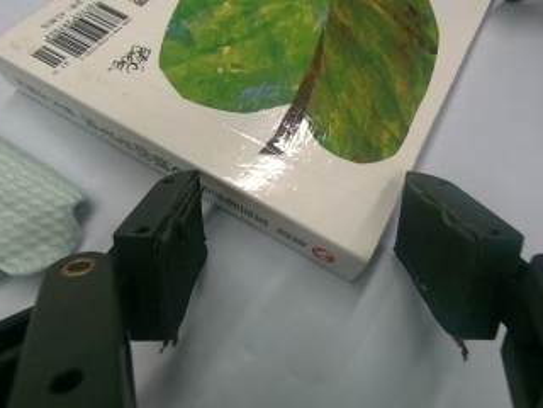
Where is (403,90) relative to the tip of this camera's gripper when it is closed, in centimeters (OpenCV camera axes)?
(3.1, -4.4, 0.5)

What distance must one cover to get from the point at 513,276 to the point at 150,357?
0.276 ft

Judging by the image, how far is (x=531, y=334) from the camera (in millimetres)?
60

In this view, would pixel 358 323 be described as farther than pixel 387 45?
No

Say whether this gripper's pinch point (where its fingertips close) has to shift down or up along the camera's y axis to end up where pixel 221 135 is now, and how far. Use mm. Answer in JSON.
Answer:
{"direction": "up", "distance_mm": 27}

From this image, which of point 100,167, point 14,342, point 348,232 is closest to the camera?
point 14,342

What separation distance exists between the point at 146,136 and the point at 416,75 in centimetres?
8.9

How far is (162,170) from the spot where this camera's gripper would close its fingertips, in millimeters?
49

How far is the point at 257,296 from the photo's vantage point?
0.334ft

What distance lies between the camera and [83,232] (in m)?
0.107

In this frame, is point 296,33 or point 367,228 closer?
point 367,228

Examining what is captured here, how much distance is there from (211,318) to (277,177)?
4.2 centimetres

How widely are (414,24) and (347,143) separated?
0.212 feet

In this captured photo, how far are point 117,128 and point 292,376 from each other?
84mm

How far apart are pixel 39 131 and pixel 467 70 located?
156 millimetres

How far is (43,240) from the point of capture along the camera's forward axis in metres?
0.105

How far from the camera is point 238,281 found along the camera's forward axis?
0.339 feet

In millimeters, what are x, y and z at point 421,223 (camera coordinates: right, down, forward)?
(34, 4, 84)

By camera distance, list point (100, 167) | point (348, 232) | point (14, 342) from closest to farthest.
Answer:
1. point (14, 342)
2. point (348, 232)
3. point (100, 167)

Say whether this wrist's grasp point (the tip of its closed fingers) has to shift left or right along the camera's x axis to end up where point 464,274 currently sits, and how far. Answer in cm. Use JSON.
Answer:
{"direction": "right", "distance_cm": 2.5}

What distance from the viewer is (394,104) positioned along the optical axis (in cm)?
11.5

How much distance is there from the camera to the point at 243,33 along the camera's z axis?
12.5cm

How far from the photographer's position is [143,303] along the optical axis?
0.070 meters

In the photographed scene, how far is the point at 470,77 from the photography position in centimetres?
14.0

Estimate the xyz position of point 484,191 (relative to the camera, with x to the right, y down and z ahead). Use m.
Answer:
(0.070, -0.004, 0.120)

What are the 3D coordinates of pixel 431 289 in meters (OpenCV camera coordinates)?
(0.036, 0.019, 0.081)

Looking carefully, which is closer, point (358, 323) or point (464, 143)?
point (358, 323)
